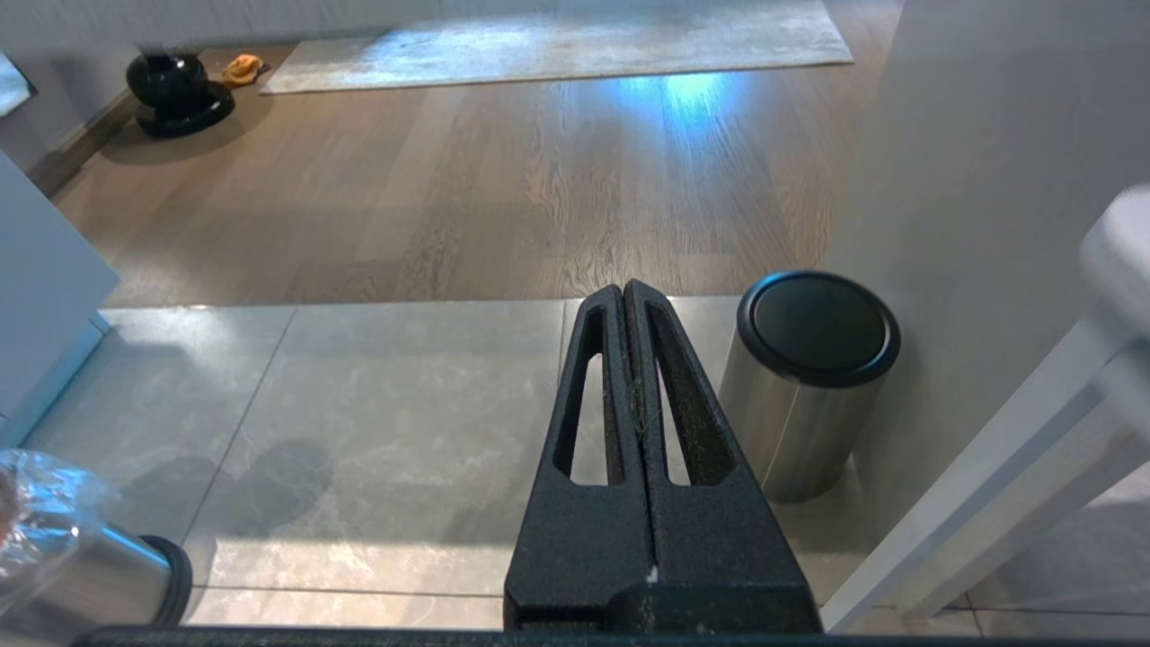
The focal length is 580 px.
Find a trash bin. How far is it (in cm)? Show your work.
Location: (812, 353)
Edge pixels: (729, 351), (866, 416)
Size in the image = sqrt((866 - 729)**2 + (416 - 351)**2) = 152 px
Physical size ~ 19.5 cm
Depth = focal length * physical size / size in the image = 580 * 19.5 / 152 = 74.4 cm
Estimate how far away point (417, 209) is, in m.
1.45
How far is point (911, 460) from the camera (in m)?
0.74
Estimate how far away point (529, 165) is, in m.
1.54
